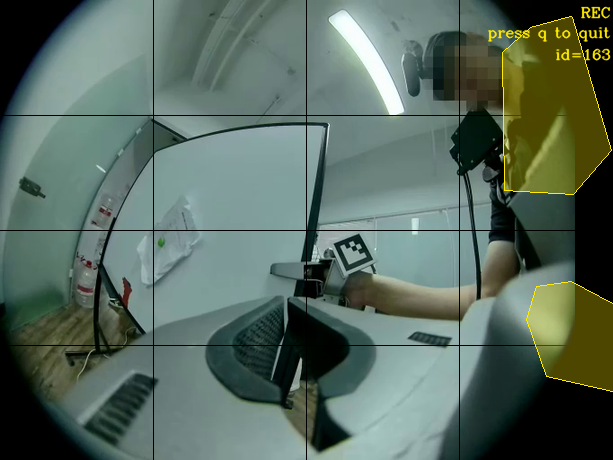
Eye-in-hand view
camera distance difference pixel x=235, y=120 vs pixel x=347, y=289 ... 1.55 metres
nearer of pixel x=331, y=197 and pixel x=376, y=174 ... Pixel x=376, y=174
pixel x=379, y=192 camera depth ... 2.09 metres
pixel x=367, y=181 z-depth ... 2.30 metres
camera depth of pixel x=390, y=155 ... 2.01 metres
